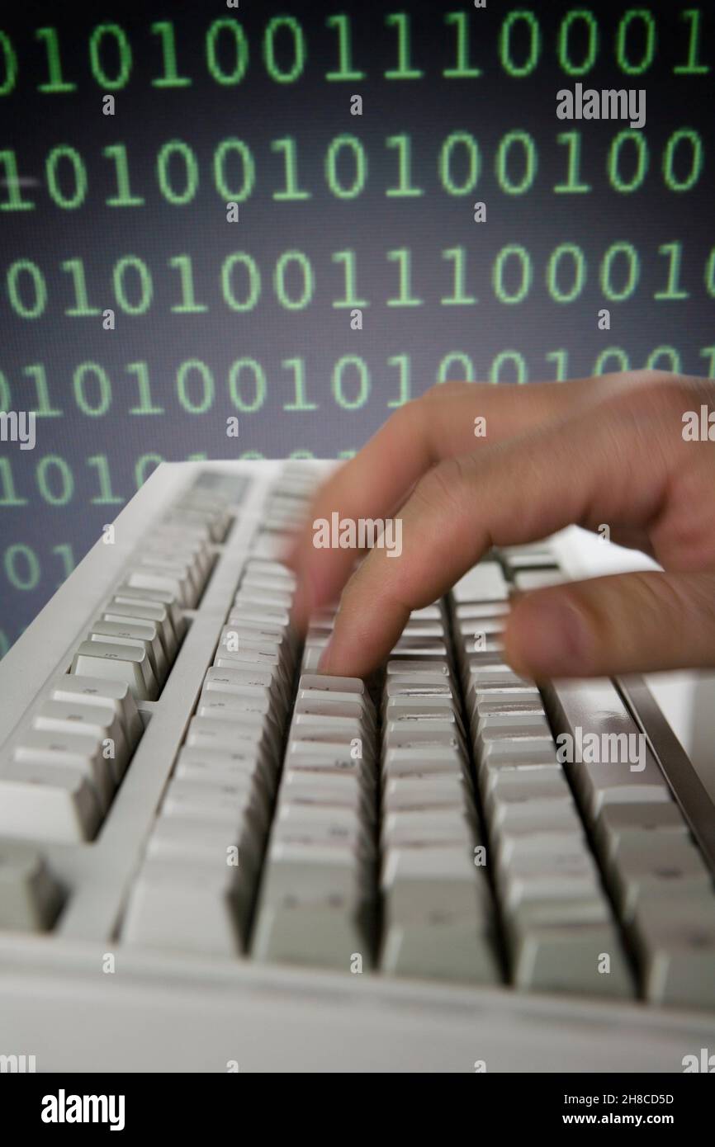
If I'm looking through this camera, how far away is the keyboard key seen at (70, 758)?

~250 millimetres.

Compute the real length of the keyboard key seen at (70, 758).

~18 millimetres.

